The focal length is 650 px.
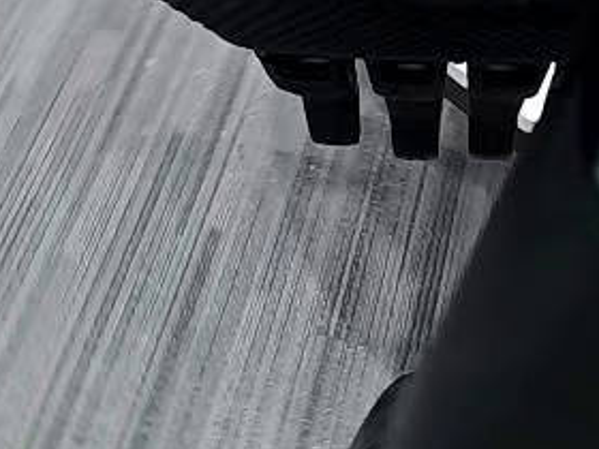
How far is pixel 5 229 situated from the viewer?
71.1 centimetres

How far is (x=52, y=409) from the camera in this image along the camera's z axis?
0.628 meters

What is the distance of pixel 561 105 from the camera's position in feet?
0.183

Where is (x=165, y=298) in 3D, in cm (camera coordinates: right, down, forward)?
(-11.7, 6.9, 65.3)

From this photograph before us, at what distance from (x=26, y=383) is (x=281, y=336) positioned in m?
0.217

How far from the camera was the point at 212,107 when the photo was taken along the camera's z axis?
73.6cm

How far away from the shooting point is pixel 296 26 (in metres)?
0.081

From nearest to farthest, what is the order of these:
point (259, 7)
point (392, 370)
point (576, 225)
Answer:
point (576, 225) < point (259, 7) < point (392, 370)

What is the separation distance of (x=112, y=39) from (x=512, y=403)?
0.798 m

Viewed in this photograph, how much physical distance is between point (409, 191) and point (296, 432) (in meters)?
0.255

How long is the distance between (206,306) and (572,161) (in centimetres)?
60.5

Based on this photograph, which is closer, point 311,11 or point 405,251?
point 311,11

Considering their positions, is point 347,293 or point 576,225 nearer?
point 576,225

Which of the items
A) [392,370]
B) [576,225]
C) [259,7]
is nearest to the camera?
[576,225]

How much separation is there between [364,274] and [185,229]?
18.1 centimetres

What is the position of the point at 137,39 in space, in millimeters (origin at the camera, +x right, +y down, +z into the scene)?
(-170, -205, 791)

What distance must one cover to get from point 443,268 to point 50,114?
0.443 m

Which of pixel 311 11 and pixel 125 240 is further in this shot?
pixel 125 240

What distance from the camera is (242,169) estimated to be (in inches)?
27.48

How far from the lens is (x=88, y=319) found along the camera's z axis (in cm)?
65.7

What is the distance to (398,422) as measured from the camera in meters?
0.077

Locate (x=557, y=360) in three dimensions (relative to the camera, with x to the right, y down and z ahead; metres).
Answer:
(0.024, 0.013, 0.057)

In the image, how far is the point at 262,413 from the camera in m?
0.594
